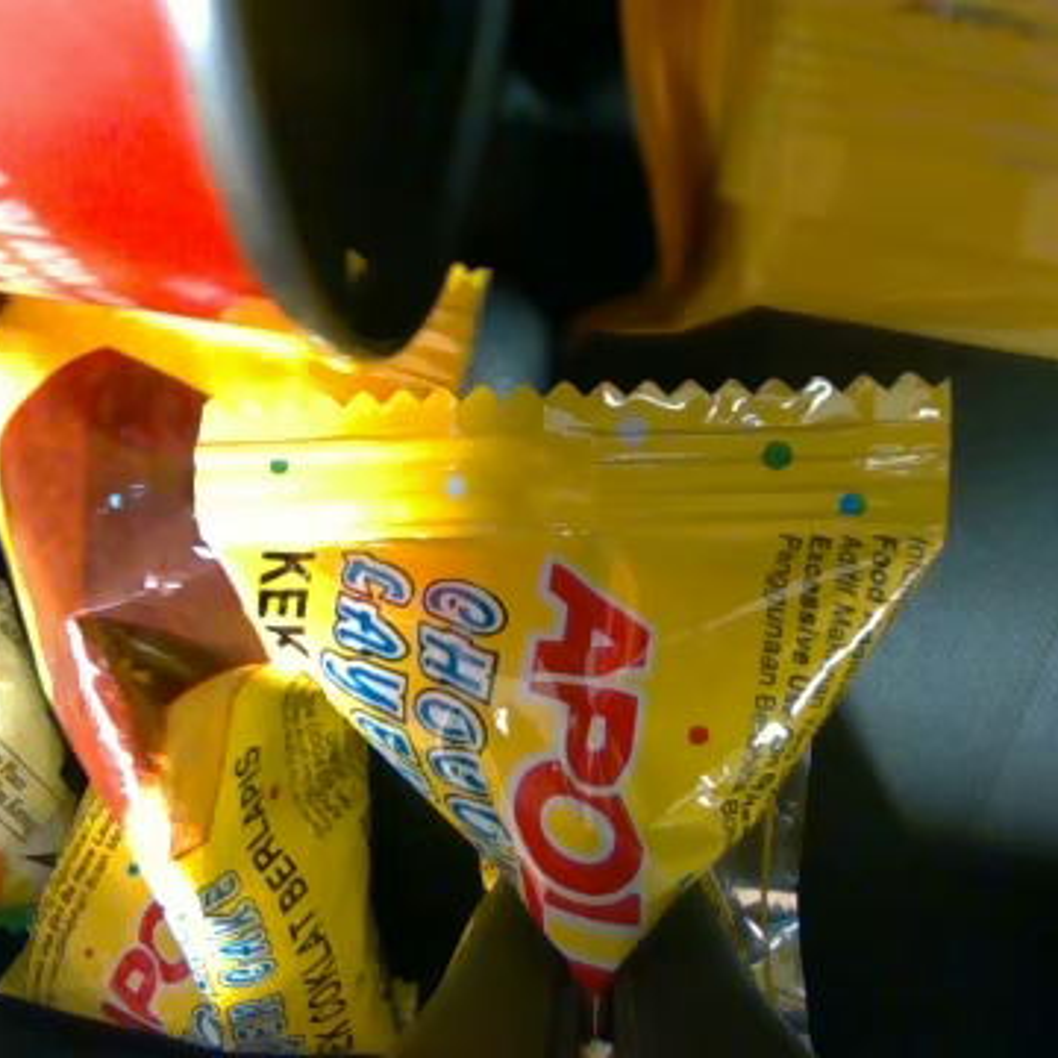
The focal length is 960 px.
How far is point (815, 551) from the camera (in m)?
0.070
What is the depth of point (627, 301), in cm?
8.6
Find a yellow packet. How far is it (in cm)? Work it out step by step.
Position in the image: (574, 577)
Edge pixels: (571, 392), (586, 982)
Apparent size = √((586 - 571)² + (982 - 392)²) = 590 px
Real size ≈ 4.1 cm
Distance from the camera = focal length · real size / apparent size = 960 · 4.1 / 590 = 6.7 cm
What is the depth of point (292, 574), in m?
0.073
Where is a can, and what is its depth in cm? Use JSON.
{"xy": [183, 157], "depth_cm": 3.5}
